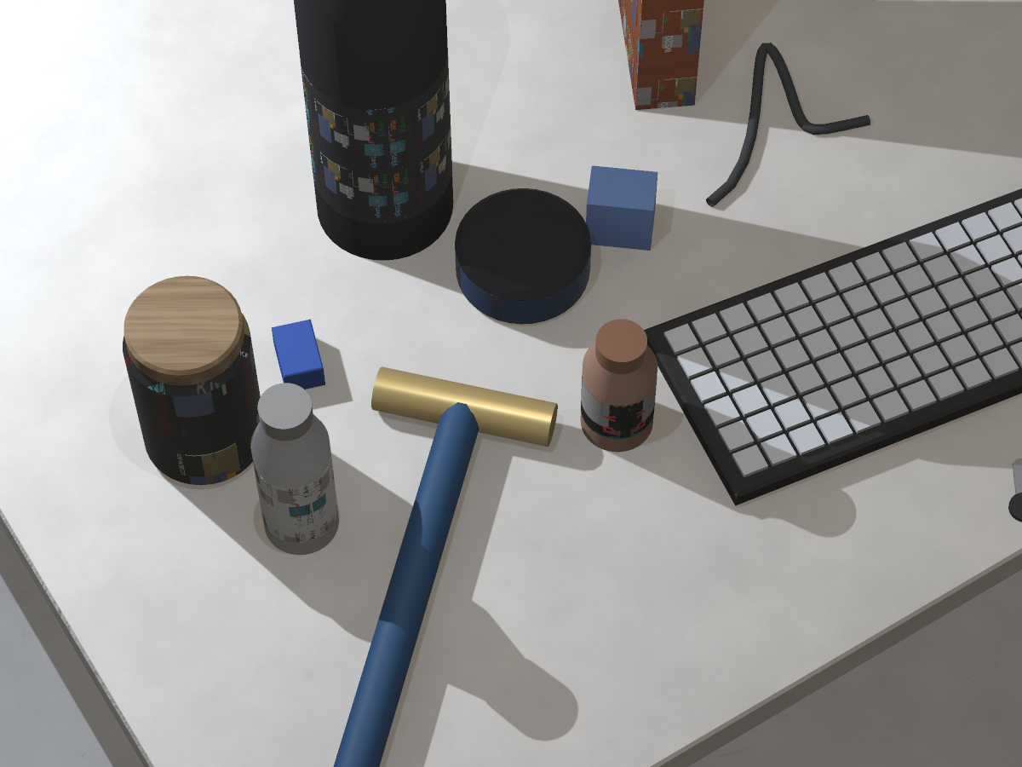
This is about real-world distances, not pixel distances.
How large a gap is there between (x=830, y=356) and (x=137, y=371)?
0.42 metres

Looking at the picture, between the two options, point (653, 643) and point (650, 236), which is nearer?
point (653, 643)

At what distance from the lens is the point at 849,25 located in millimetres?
1778

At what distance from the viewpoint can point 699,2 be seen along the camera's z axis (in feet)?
5.42

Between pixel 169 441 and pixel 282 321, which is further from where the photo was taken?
pixel 282 321

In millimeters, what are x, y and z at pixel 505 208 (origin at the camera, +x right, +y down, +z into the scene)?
(-3, -110, 1656)

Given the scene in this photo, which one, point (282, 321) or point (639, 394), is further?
point (282, 321)

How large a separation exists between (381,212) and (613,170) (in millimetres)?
150

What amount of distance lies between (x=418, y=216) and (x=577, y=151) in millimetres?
134

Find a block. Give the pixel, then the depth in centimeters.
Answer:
(621, 207), 164.5 centimeters

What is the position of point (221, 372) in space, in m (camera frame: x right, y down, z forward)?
(-0.164, -0.006, 1.498)

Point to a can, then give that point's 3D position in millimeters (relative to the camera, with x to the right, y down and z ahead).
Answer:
(523, 256), at (8, -79, 1637)

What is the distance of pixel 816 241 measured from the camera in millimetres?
1684

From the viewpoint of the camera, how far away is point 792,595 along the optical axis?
1.55m

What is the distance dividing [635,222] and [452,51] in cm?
20.1

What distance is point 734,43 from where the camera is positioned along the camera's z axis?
69.68 inches

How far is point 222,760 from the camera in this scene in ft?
4.91

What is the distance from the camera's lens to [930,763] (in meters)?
2.49

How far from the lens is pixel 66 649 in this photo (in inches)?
100.61
